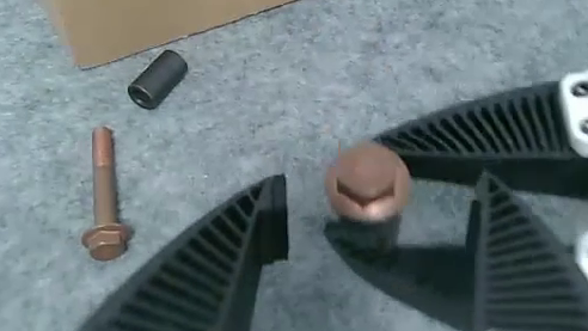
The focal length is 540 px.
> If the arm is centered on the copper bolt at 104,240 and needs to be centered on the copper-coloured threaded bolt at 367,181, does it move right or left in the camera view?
right
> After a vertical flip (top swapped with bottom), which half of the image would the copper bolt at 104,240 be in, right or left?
left
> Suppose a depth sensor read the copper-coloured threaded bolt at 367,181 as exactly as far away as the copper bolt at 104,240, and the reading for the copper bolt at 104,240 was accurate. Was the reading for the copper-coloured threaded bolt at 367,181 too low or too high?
too high
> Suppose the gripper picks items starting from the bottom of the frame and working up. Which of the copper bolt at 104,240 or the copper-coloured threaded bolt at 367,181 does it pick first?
the copper bolt
